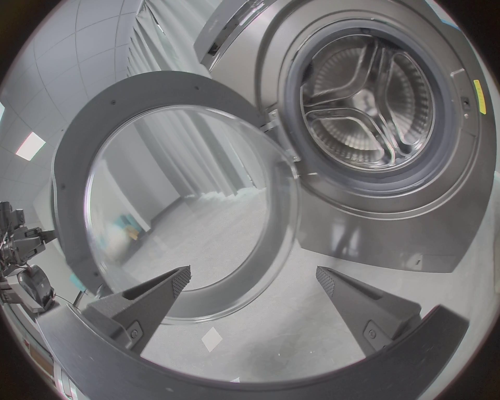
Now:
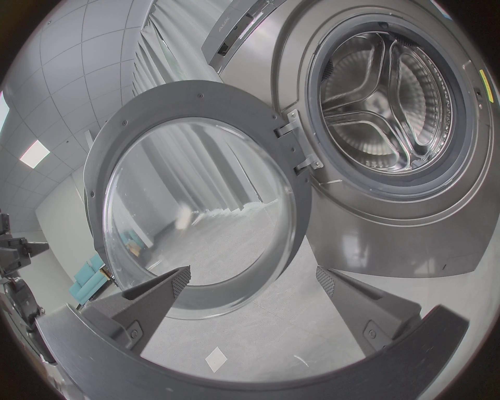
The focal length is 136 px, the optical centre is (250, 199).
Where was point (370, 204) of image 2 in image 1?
[342, 196]
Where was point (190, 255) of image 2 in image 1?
[187, 238]
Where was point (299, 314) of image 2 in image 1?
[282, 291]
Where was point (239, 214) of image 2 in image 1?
[234, 199]
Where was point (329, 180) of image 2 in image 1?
[307, 172]
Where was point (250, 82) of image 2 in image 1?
[237, 82]
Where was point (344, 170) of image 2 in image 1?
[323, 165]
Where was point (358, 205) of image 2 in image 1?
[331, 196]
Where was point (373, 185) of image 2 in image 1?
[344, 180]
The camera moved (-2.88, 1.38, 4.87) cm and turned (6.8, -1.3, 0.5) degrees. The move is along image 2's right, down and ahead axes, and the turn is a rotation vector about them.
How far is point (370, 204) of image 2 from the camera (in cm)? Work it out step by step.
In image 1: (342, 196)
Lens distortion: too large to triangulate
Depth: about 22.8 cm
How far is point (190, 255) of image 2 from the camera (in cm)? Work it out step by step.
In image 1: (187, 238)
Lens distortion: too large to triangulate
Depth: about 120.2 cm
